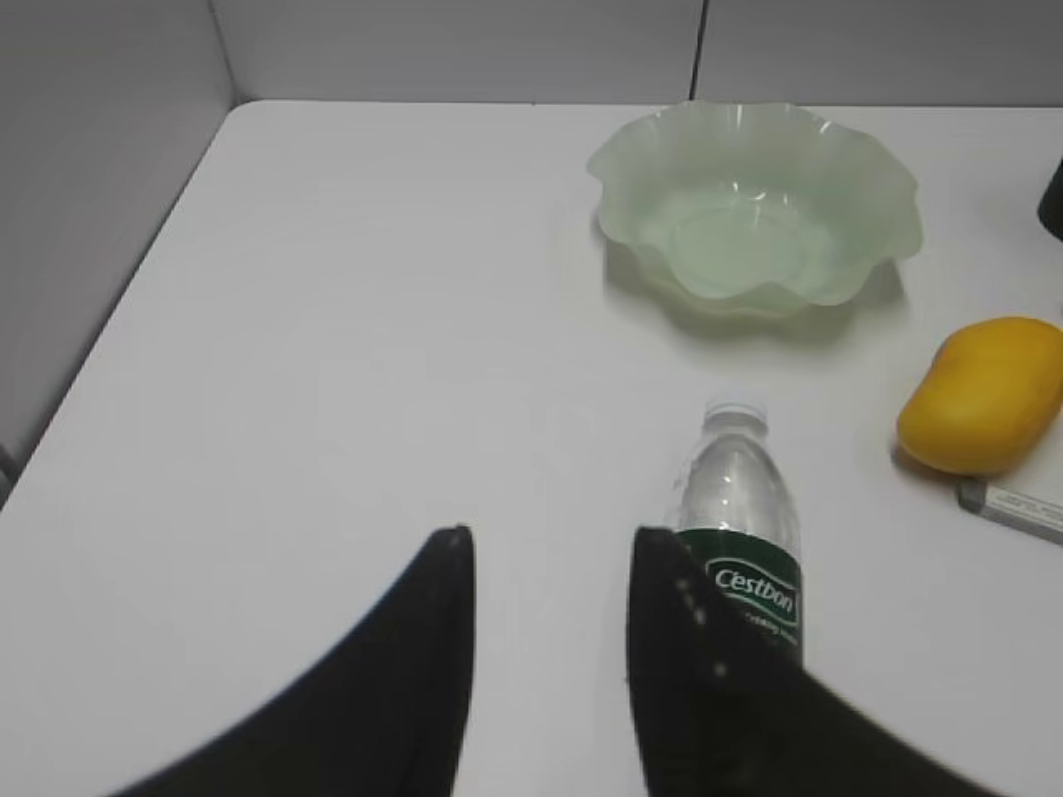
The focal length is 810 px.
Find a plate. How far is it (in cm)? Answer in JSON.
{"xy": [756, 206], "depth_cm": 59.2}
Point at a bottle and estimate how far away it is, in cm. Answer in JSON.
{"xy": [743, 532], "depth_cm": 35.2}
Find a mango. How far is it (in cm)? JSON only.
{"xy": [984, 397], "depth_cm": 40.3}
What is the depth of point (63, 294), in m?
0.490
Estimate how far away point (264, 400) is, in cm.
47.4
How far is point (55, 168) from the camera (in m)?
0.478
